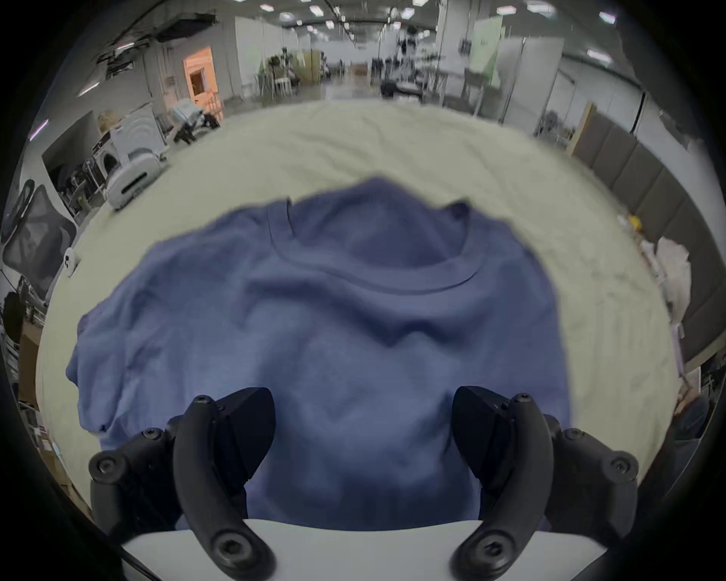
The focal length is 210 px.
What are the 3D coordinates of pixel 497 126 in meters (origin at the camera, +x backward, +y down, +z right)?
(-0.551, -0.630, 0.512)

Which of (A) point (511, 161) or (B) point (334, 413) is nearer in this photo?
(B) point (334, 413)

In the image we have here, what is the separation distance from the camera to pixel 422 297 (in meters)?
0.15

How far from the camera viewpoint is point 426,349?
13.7 centimetres

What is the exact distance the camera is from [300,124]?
380 mm

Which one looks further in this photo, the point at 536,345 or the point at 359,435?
the point at 536,345

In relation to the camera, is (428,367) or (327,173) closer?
(428,367)

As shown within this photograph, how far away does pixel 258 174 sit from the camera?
0.24m

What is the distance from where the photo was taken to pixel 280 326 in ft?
0.46

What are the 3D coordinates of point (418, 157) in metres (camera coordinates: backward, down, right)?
(-0.278, -0.202, 0.083)

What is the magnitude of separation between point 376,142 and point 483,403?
382 millimetres

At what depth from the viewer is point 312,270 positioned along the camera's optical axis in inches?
6.00

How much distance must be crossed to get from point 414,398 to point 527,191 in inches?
14.27

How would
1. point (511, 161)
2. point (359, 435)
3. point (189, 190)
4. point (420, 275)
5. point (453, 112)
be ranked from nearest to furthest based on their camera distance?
point (359, 435) → point (420, 275) → point (189, 190) → point (511, 161) → point (453, 112)

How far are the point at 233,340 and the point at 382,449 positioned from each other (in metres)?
0.12

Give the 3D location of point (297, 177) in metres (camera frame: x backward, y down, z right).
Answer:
(-0.234, -0.141, -0.082)

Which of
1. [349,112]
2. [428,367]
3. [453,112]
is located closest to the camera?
[428,367]

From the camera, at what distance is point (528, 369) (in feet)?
0.44

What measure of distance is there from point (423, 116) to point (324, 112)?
0.906 feet

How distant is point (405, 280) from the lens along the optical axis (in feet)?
0.51

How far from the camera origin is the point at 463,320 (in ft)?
0.47

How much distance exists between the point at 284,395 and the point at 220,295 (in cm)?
9.6

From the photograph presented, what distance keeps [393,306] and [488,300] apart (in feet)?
0.27
